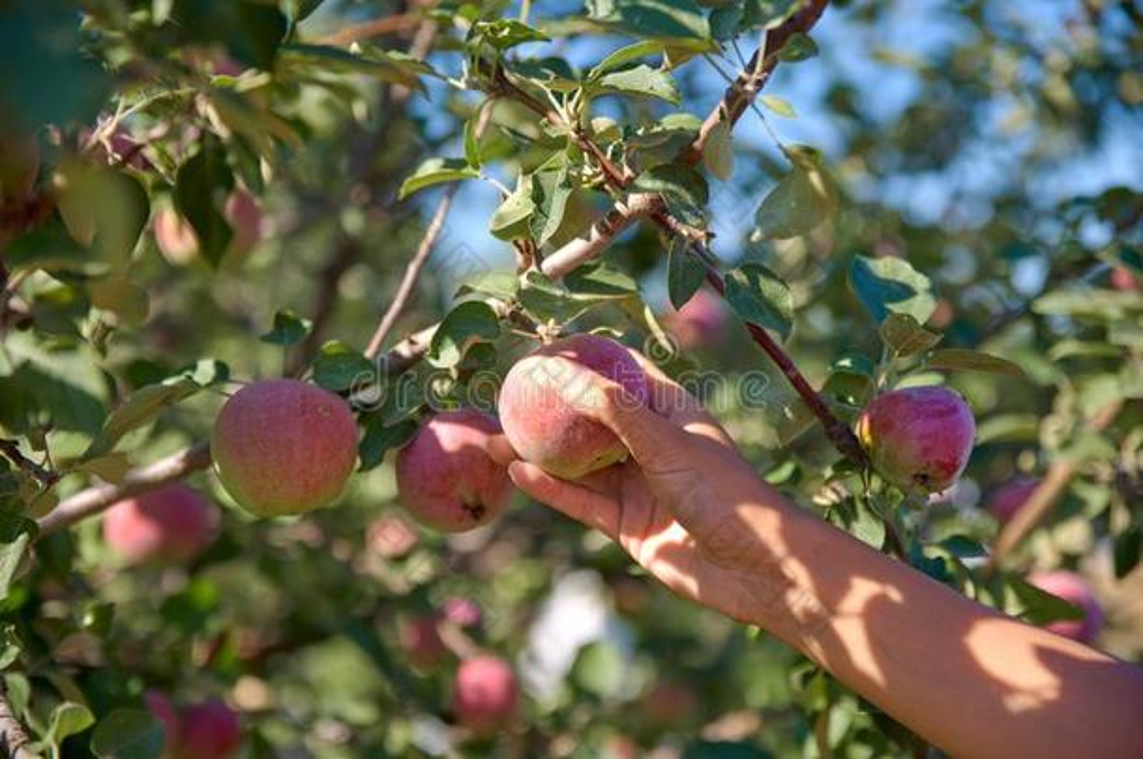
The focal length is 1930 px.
the small unripe apple @ x=283, y=446 grip opening: 7 cm
front-most of the small unripe apple @ x=283, y=446, the twig @ x=422, y=252: The small unripe apple
estimated 3D distance, the twig @ x=422, y=252 to the small unripe apple @ x=283, y=446: 17 cm
